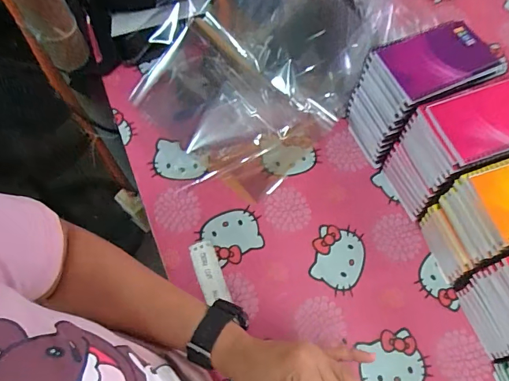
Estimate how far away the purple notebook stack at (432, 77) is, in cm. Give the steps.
Opposite edges: (349, 129), (475, 34)
Physical size ≈ 21.6 cm
Apparent size = √((475 - 349)² + (129 - 34)²) = 158 px
Focal length ≈ 390 px
Depth = focal length × physical size / apparent size = 390 × 21.6 / 158 = 53.3 cm
